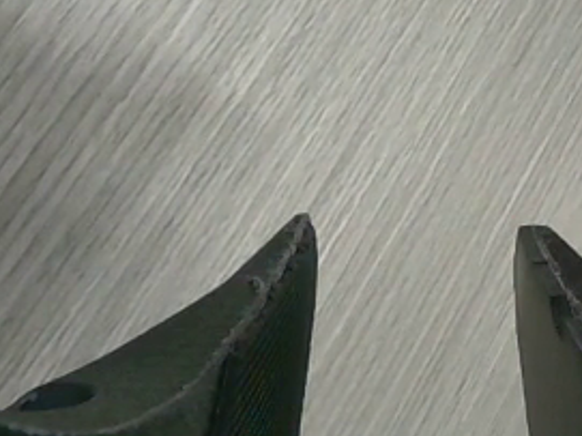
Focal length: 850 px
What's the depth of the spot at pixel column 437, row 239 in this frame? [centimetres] 24 cm
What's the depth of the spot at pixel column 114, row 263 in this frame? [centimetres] 19 cm
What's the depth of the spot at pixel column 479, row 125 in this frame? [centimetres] 24 cm
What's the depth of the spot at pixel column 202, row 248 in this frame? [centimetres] 20 cm
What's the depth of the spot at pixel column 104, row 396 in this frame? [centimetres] 8 cm
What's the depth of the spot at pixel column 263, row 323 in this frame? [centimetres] 10 cm
